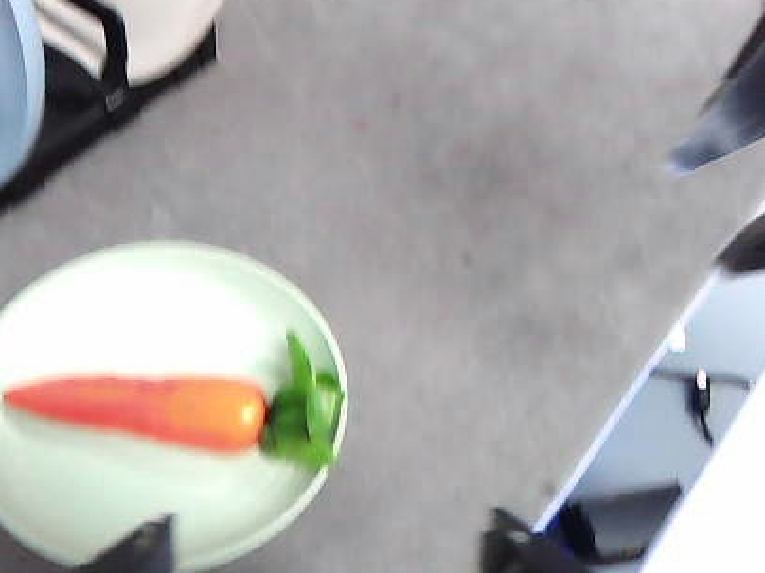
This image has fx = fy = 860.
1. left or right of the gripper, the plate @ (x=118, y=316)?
left
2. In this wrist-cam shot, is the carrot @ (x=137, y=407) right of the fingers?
no
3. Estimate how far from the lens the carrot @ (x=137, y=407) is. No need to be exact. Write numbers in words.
forty-six centimetres
